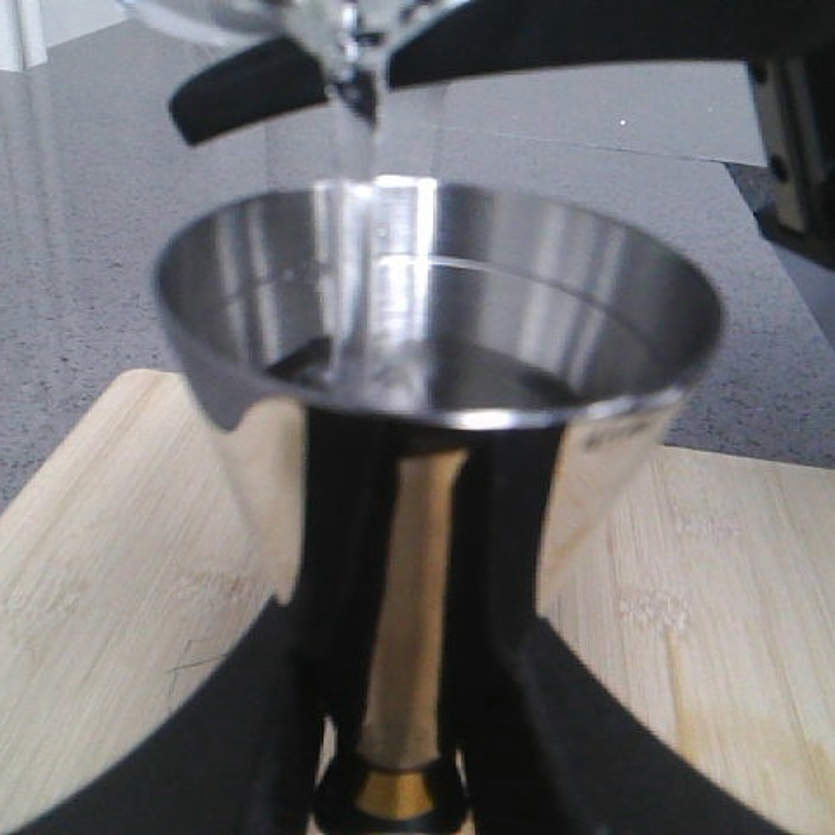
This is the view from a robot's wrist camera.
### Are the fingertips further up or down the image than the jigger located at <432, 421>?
down

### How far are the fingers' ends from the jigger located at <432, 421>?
7.0 centimeters

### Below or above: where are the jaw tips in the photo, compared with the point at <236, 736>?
above

